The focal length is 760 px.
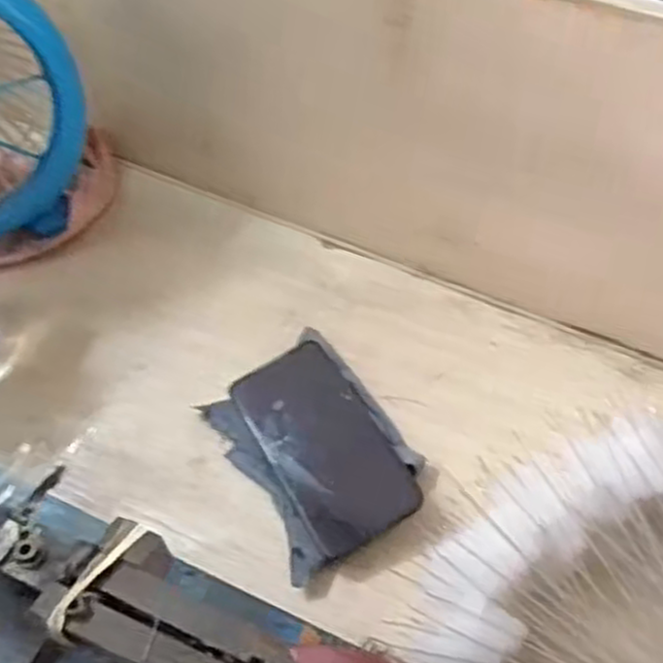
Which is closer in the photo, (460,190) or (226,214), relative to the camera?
(460,190)

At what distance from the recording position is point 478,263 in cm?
63.8

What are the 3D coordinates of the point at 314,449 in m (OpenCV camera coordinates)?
(-0.010, 0.084, 0.544)

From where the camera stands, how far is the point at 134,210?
0.719 metres

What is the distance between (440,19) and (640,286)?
248mm

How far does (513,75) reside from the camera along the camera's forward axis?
0.512 m

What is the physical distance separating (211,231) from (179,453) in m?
0.228

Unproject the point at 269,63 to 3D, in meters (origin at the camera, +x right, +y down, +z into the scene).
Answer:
(-0.047, -0.212, 0.622)

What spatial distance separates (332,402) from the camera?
555 mm

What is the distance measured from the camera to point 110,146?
739 millimetres

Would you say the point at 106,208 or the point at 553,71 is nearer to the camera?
the point at 553,71

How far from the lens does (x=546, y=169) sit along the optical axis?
0.555 m

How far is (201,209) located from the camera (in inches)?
28.33

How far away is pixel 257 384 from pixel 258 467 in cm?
6.3

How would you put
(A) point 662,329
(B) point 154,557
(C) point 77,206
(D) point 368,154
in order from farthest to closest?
1. (C) point 77,206
2. (D) point 368,154
3. (A) point 662,329
4. (B) point 154,557

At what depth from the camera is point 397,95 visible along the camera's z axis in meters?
0.577

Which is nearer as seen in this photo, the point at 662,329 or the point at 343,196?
the point at 662,329

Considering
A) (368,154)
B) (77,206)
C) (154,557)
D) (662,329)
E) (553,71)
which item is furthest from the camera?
(77,206)

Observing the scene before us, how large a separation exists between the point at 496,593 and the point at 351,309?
0.286 m

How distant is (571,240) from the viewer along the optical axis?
1.905 feet

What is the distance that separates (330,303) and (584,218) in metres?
0.223

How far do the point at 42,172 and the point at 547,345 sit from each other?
0.444m

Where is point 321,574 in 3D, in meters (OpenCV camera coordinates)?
(-0.005, 0.161, 0.507)
